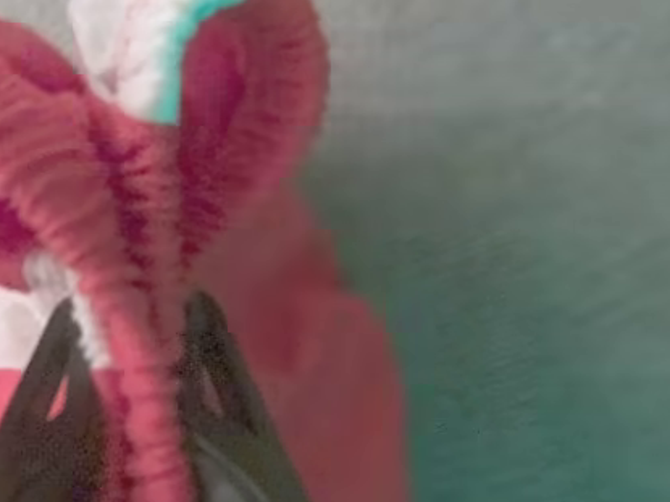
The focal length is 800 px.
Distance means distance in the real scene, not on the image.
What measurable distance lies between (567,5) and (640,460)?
3.03 inches

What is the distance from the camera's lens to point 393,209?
0.167m

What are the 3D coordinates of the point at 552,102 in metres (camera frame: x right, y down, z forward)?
(0.036, -0.026, 0.152)

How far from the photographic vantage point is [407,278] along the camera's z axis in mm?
164

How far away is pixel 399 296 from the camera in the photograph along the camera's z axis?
0.540 ft

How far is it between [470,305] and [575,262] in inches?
0.77

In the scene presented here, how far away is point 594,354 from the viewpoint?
5.66 inches

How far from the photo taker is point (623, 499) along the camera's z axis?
14.0cm

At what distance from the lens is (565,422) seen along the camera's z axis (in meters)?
0.145

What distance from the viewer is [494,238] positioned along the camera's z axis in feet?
0.509

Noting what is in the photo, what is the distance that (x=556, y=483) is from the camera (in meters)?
0.145

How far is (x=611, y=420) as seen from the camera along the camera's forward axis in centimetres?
14.1

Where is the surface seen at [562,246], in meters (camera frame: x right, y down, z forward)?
(0.037, -0.001, 0.148)

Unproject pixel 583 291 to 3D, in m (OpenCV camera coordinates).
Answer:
(0.040, 0.007, 0.146)
